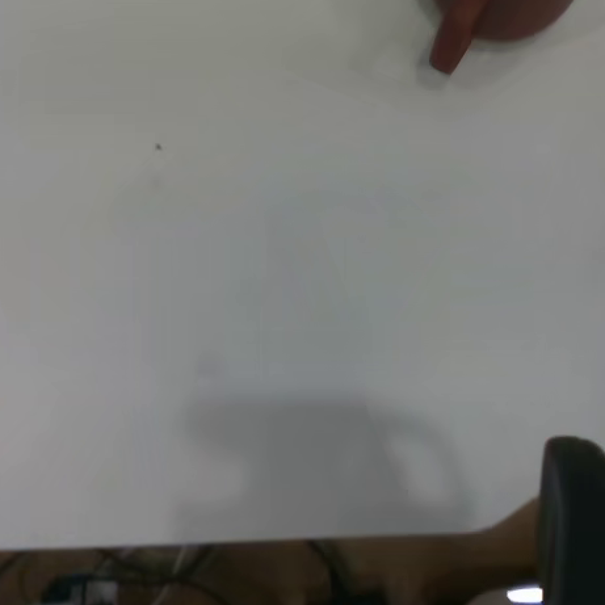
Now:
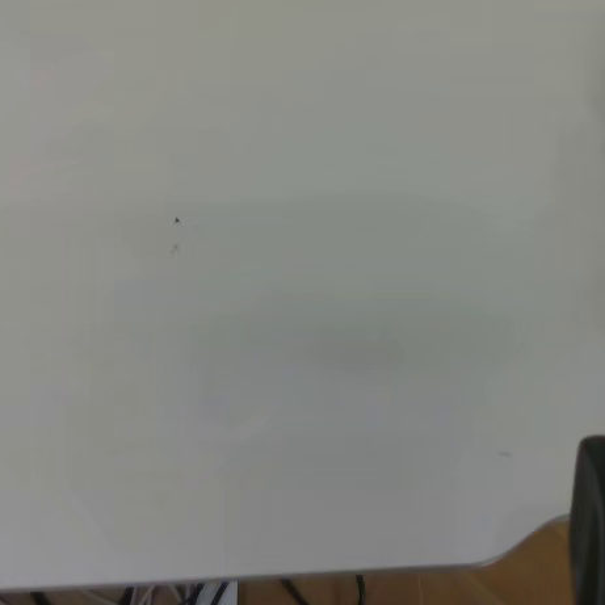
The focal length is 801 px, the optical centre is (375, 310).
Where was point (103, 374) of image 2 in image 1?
[90, 329]
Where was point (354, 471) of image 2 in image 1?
[351, 438]
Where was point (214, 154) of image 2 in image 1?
[195, 61]
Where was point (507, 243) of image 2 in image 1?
[521, 183]
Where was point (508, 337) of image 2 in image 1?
[515, 296]
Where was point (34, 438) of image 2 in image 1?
[26, 398]
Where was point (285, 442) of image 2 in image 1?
[281, 406]
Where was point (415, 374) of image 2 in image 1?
[415, 335]
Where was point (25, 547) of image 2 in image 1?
[29, 508]
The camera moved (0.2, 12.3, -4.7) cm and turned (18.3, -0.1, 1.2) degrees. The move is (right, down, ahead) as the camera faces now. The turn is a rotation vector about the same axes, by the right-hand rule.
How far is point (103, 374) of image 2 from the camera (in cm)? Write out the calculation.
In image 1: (90, 329)
Lens distortion: small
With the camera's turn undone = (90, 329) rotated by (-18.3, 0.1, -1.2) degrees = (77, 603)
Disparity in y = 603 - 374 = 229 px
Pixels from centre = 603 - 310 = 293 px
Depth = (focal length * move down - pixels from centre * move ahead) / disparity = (801 * 12.3 - 293 * (-4.7)) / 229 = (9852.3 - (-1377.1)) / 229 = 11229.4 / 229 = 49.0 cm
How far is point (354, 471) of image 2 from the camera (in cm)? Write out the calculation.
In image 1: (351, 438)
Lens distortion: small
With the camera's turn undone = (351, 438) rotated by (-18.3, 0.1, -1.2) degrees = (356, 725)
Disparity in y = 725 - 471 = 254 px
Pixels from centre = 725 - 310 = 415 px
Depth = (focal length * move down - pixels from centre * move ahead) / disparity = (801 * 12.3 - 415 * (-4.7)) / 254 = (9852.3 - (-1950.5)) / 254 = 11802.8 / 254 = 46.5 cm
